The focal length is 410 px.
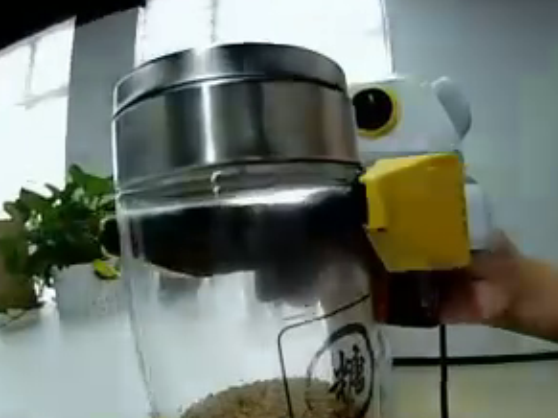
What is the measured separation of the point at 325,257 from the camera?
0.074 metres

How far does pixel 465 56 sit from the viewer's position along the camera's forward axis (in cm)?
207.7

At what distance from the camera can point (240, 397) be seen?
2.72 inches

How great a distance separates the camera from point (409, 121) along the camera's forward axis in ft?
0.589

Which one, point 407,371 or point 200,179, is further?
point 407,371

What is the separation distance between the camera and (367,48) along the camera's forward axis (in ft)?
7.523

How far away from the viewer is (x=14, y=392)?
17.57 inches

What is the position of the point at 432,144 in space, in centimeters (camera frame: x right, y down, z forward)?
(7.0, -3.1, 17.5)

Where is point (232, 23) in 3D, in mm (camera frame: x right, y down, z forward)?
(-310, -1257, 2511)

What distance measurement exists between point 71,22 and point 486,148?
125.81 inches

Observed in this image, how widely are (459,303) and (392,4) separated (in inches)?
97.22

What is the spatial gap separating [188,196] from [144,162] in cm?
1.3

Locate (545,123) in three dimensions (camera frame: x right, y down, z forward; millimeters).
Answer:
(1544, -544, 1949)

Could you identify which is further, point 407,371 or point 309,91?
point 407,371

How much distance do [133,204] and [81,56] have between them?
331.2 centimetres

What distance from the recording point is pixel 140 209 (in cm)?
7.7

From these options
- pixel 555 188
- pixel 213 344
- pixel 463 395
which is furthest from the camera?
pixel 555 188

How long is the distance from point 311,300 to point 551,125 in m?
2.504

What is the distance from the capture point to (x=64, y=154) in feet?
9.148

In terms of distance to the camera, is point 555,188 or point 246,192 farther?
point 555,188

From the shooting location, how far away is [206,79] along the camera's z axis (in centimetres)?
7.4

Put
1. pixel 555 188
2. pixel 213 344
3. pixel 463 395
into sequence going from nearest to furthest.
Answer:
pixel 213 344 < pixel 463 395 < pixel 555 188

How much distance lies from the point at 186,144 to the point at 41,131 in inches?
139.05
